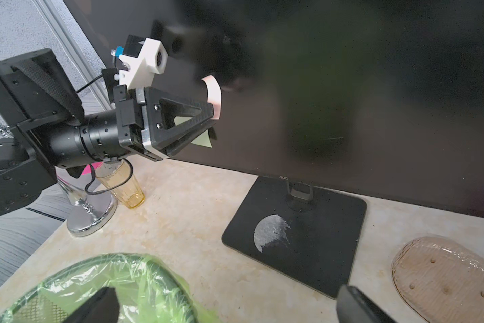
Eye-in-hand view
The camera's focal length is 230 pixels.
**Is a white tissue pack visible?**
nope

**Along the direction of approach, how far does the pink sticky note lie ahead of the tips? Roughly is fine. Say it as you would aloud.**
twenty-four centimetres

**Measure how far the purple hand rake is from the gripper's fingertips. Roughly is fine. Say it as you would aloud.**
not visible

